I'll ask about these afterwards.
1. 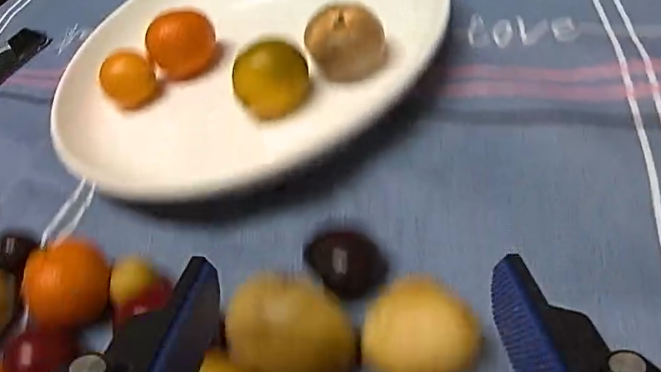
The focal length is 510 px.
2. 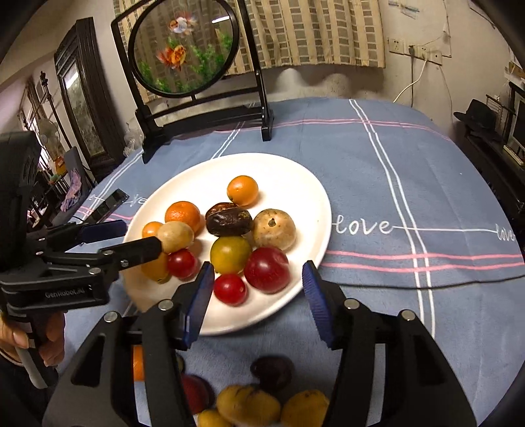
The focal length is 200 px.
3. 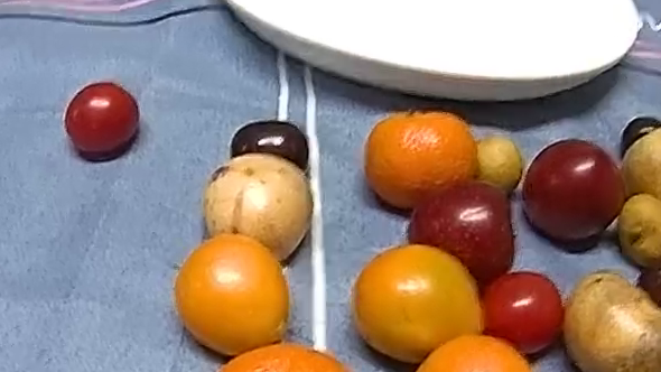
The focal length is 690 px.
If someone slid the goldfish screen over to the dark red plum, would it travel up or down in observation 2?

down

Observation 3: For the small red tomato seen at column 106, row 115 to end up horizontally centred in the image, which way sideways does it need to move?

right

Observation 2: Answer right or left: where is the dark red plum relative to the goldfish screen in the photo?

right

